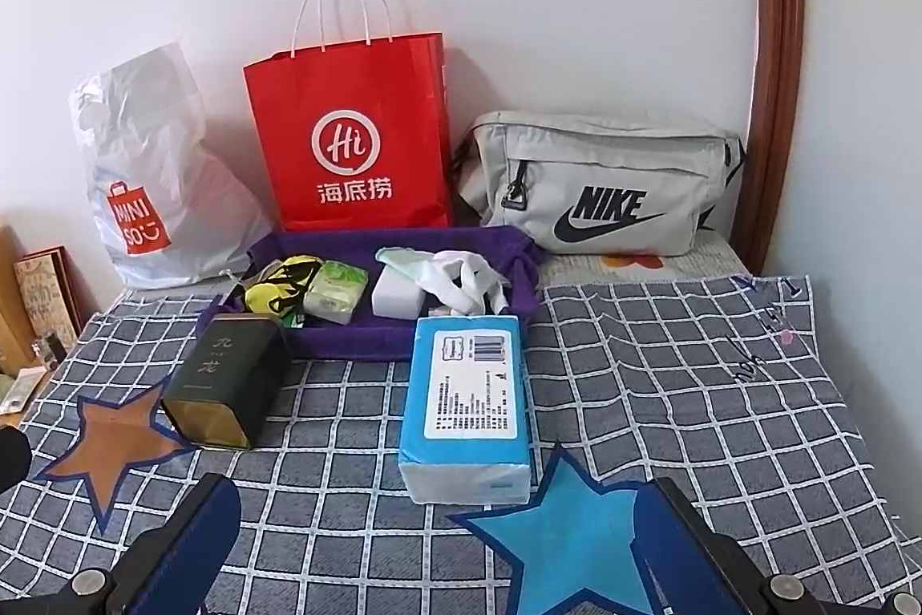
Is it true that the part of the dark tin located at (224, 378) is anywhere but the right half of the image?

yes

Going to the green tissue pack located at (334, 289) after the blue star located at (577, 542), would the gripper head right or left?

left

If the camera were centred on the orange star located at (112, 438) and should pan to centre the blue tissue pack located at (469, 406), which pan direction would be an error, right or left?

left

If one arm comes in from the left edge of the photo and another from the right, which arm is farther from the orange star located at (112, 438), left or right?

right

